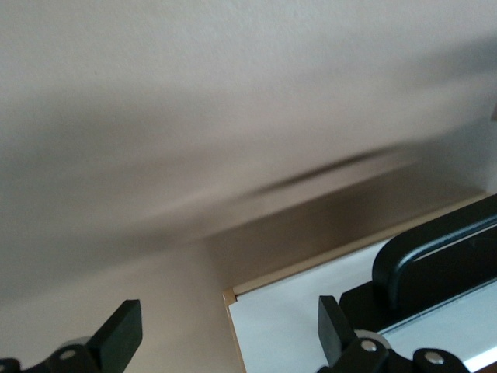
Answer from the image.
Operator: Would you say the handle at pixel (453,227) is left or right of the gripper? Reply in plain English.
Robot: From the hand's current position, the handle at pixel (453,227) is to the right.
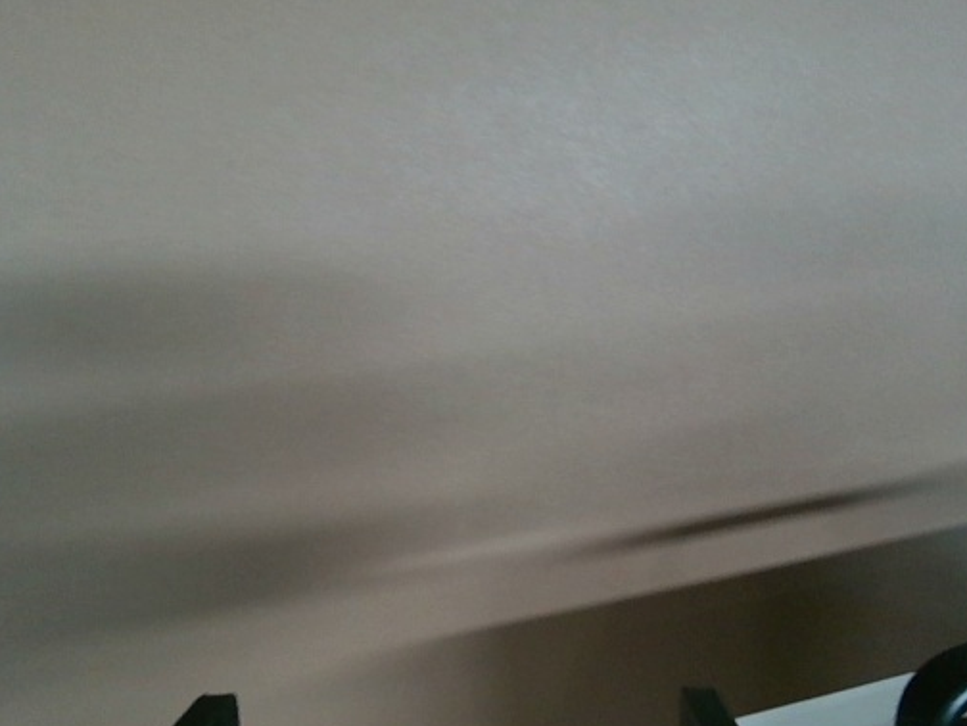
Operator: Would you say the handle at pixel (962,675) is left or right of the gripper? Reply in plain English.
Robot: From the hand's current position, the handle at pixel (962,675) is to the right.
